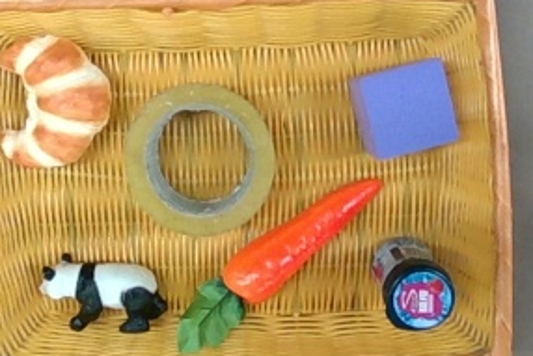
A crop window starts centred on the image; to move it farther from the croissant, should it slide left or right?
Right
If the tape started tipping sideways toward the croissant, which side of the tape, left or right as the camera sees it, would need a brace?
Left
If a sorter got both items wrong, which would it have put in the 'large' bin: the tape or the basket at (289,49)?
The tape
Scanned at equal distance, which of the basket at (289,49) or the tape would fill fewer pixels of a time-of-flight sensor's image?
The tape
